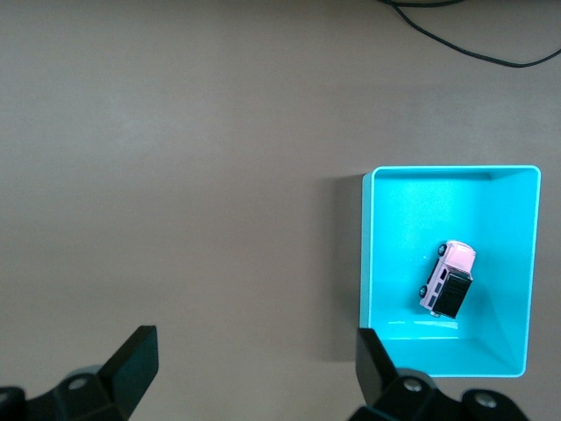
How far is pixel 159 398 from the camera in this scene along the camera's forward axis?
1.937 ft

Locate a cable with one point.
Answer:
(479, 56)

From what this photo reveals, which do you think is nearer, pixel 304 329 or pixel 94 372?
pixel 94 372

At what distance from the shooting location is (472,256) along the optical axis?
1.750 ft

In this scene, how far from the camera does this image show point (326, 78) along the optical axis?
51.6cm

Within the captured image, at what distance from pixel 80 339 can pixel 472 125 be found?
0.74 metres

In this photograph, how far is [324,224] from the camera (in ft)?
1.79

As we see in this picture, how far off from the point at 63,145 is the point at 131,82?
150mm

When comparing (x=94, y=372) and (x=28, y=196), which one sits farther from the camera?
(x=28, y=196)

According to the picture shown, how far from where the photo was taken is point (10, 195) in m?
0.55

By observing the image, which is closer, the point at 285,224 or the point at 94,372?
the point at 94,372

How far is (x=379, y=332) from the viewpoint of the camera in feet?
1.86

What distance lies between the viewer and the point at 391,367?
116mm

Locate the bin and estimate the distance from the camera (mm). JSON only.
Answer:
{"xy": [368, 255], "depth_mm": 464}

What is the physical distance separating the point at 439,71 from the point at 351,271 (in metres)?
0.34

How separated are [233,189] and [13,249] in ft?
1.26

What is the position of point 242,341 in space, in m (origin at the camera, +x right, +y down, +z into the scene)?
(-0.069, 0.221, 0.575)

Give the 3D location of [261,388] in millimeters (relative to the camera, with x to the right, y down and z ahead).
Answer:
(-37, 306, 586)

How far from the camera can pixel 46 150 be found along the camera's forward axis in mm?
538
